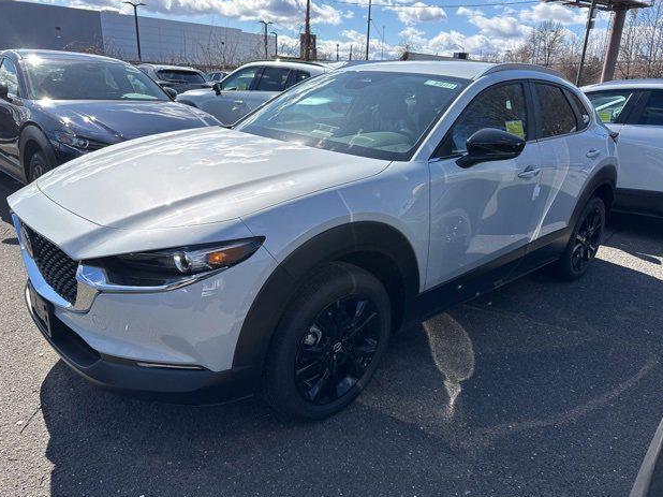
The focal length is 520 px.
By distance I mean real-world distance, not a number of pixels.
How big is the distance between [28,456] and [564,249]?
387 centimetres

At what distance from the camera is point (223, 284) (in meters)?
1.94

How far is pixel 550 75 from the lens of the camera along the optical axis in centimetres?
393

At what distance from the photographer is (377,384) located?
289 cm

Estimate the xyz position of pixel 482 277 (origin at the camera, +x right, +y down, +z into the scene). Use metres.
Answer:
(0.94, 0.18, 3.26)

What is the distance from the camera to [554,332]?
361 centimetres

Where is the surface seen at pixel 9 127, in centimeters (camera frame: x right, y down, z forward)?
(-337, -127, 544)

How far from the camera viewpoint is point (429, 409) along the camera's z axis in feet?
8.84

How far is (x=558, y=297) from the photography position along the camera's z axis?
13.7 ft

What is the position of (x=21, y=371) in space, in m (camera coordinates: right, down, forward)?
(-1.67, 0.67, 2.80)

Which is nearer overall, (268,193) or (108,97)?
(268,193)

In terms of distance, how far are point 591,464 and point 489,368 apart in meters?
0.81

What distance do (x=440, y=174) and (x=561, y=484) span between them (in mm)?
1535

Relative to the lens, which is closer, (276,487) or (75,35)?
(276,487)

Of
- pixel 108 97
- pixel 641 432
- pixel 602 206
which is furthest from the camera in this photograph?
pixel 108 97

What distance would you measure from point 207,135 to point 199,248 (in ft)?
5.20

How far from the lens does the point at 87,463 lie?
222 centimetres

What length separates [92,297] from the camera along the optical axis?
200cm

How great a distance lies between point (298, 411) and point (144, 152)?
1.65 meters

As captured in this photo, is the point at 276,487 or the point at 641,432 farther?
the point at 641,432

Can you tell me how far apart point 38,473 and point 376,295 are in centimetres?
165

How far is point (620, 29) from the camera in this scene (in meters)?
20.9

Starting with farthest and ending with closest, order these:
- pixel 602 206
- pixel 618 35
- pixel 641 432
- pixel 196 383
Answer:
pixel 618 35 → pixel 602 206 → pixel 641 432 → pixel 196 383
